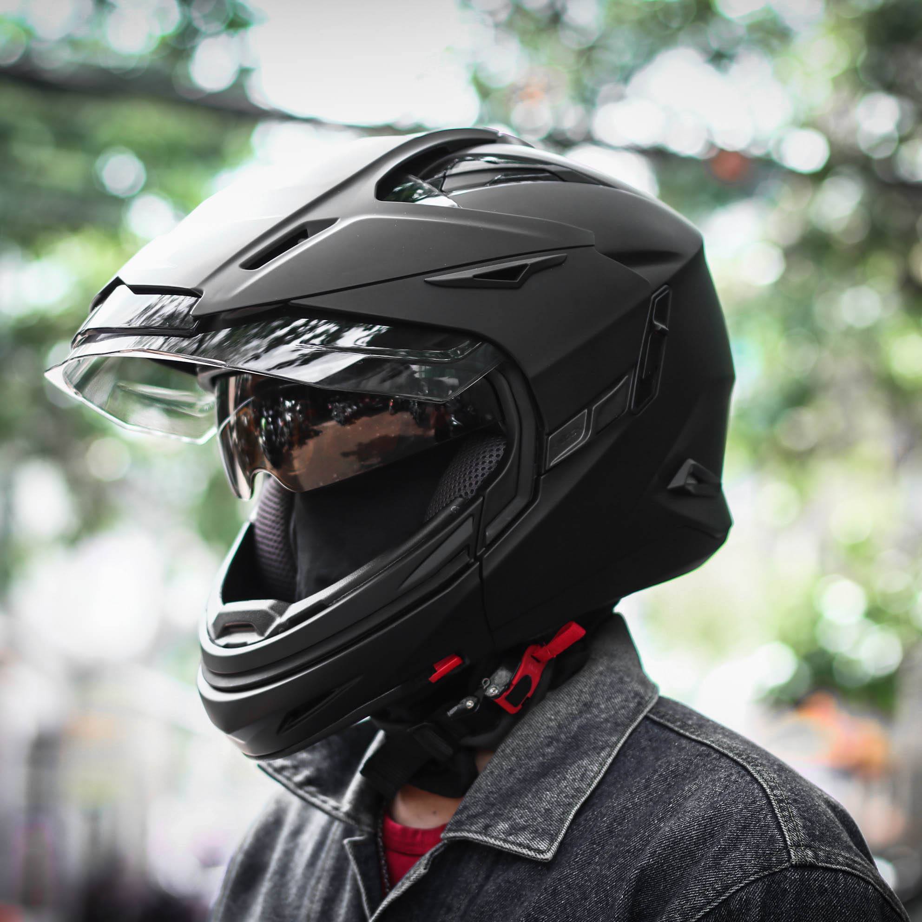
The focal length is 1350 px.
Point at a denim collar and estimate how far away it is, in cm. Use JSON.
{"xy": [517, 766], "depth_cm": 65.5}
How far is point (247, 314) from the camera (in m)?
0.640
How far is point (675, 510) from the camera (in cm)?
72.2
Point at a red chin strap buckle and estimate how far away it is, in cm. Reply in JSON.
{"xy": [534, 668], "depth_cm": 68.3}
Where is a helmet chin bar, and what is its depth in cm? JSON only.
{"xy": [353, 611], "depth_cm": 65.7}
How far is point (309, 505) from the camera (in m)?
0.700
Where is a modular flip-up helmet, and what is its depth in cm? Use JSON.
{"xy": [421, 419], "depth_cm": 66.6}
